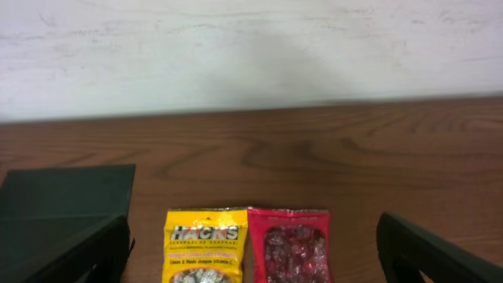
fingertips to the yellow bag near [205, 232] along approach axis (cm)	18
side offset the red packet near [288, 232] (cm; positive means right)	5
the yellow bag near [205, 232] lateral displacement (cm; count right as positive)	-6
